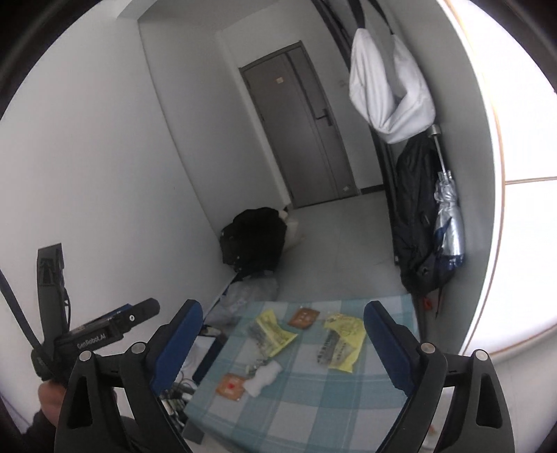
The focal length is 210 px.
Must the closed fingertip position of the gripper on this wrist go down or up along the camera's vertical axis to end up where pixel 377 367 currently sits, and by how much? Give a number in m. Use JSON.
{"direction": "down", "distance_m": 0.193}

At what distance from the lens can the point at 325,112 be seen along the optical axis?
2.072 meters

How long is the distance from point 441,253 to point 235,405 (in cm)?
56.6

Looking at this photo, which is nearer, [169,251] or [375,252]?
[169,251]

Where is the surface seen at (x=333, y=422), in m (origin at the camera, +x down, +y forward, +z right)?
(0.297, 0.254, 0.081)

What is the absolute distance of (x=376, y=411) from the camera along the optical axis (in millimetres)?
242

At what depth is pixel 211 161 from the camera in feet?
5.082

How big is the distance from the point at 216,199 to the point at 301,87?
1.665m

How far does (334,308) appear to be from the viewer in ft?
1.627

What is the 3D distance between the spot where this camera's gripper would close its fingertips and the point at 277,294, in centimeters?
124.4

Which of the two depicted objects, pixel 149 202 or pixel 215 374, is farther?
pixel 149 202

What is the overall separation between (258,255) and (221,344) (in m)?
0.586

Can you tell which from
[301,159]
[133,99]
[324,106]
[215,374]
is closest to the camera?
[215,374]

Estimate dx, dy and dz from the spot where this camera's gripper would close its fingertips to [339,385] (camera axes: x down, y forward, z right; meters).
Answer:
(0.222, 0.187, 0.099)

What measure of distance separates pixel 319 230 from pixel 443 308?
1.428 metres

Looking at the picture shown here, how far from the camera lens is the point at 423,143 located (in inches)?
15.55

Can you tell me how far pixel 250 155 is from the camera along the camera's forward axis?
2.148 metres

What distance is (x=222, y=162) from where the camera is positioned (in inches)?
66.42

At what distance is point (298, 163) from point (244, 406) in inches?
99.87

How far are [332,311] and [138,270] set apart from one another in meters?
0.952

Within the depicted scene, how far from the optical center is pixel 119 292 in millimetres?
780

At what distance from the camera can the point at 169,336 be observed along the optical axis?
0.075 metres

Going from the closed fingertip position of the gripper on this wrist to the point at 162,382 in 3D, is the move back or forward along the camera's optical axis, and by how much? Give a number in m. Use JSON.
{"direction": "back", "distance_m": 0.069}

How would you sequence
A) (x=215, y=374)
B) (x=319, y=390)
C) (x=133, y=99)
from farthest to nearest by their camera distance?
(x=133, y=99)
(x=215, y=374)
(x=319, y=390)

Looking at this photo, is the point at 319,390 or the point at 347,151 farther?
the point at 347,151

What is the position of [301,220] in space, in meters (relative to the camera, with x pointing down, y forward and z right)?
(-0.232, 2.333, 0.192)

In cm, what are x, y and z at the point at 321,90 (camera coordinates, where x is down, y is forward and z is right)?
(-170.3, 194.4, 41.2)
